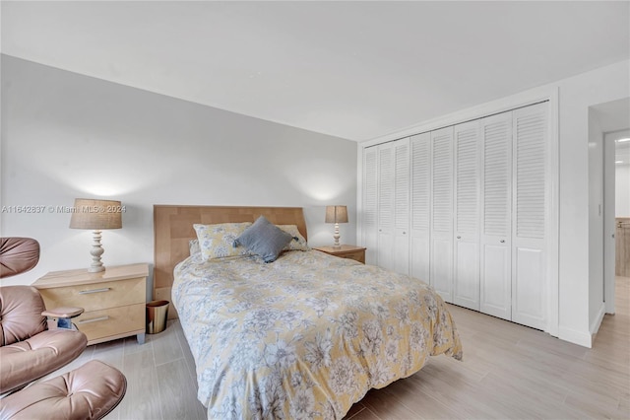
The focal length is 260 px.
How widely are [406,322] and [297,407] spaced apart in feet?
2.86

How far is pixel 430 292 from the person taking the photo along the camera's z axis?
6.52ft

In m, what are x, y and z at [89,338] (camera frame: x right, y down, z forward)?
(-1.90, 1.08, 2.21)

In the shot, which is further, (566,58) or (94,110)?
(94,110)

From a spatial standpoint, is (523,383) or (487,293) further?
(487,293)

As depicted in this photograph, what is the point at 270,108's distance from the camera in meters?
3.35

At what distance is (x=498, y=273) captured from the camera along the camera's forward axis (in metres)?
3.02

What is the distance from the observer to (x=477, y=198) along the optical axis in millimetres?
3186

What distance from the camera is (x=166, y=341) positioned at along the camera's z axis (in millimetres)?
2477

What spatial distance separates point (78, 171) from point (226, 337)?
250 centimetres

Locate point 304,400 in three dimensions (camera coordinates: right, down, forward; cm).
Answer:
(-5, 88, 121)

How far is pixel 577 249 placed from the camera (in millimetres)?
2459

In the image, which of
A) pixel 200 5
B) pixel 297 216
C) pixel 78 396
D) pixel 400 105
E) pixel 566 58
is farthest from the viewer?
pixel 297 216

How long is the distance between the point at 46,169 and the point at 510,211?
4692mm

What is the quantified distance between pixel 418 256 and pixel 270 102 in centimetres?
293

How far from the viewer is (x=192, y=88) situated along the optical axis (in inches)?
112

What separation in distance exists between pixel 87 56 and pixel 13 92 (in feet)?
2.43

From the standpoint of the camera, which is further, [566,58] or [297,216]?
[297,216]

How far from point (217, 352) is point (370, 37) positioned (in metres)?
2.27

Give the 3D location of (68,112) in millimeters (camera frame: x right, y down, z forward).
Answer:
(-2373, -933, 2535)

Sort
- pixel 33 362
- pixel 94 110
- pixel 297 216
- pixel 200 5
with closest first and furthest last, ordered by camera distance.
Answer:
1. pixel 33 362
2. pixel 200 5
3. pixel 94 110
4. pixel 297 216

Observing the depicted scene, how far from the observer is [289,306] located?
1.53 meters

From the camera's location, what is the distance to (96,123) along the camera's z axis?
2.66m
